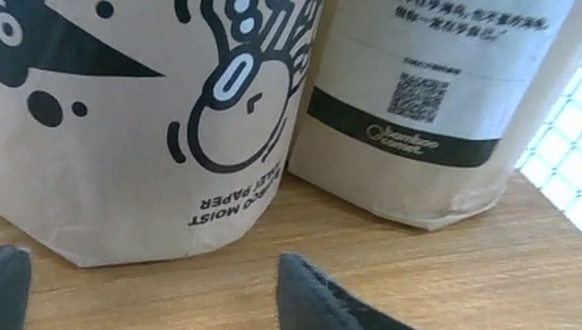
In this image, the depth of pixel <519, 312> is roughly 20.8 centimetres.
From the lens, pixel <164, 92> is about 14.0 centimetres away.
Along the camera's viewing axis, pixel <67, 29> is 12.7 centimetres out.
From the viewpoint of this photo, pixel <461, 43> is 18.5 centimetres away.
